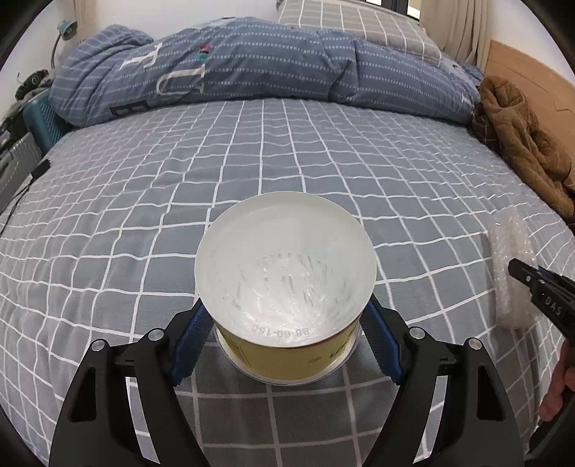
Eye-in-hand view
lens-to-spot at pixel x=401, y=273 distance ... 17.0 cm
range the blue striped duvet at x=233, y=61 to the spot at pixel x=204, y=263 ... 56.0 cm
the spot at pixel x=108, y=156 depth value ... 31.7 cm
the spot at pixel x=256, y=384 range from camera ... 11.6 cm
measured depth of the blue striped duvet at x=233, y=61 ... 40.7 cm
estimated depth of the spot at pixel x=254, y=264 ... 7.3 cm
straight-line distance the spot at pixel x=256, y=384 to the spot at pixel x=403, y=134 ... 54.1 cm
